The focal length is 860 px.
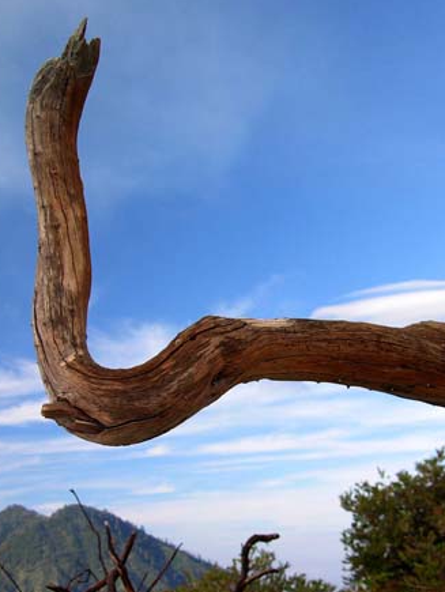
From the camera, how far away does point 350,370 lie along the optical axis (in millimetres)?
4352

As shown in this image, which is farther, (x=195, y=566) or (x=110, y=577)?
(x=195, y=566)

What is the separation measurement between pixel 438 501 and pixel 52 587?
293 inches

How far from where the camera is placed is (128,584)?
7.15m

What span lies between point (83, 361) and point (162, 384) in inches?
14.2

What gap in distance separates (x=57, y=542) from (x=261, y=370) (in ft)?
182

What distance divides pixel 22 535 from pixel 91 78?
5605 centimetres

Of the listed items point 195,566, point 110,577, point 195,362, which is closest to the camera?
point 195,362

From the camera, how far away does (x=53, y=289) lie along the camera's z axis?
416 cm

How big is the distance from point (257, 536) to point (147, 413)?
13.7 ft

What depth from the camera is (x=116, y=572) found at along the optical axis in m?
7.34

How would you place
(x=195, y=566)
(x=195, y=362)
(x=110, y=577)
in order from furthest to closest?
1. (x=195, y=566)
2. (x=110, y=577)
3. (x=195, y=362)

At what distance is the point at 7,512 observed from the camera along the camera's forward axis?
62.0 meters

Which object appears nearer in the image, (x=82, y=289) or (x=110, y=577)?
(x=82, y=289)

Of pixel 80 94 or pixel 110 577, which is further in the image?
pixel 110 577

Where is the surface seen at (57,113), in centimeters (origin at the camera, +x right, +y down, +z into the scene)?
(-81, -89, 443)

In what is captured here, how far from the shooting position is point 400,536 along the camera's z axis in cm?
1195

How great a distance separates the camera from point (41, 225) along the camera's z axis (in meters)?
4.35

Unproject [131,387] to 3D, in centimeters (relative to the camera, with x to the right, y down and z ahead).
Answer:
(-40, 40, 376)

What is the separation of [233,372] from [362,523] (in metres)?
8.88

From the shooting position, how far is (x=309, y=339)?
418cm

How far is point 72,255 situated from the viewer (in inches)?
168

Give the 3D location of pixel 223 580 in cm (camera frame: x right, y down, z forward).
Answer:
(1, 372, 1099)
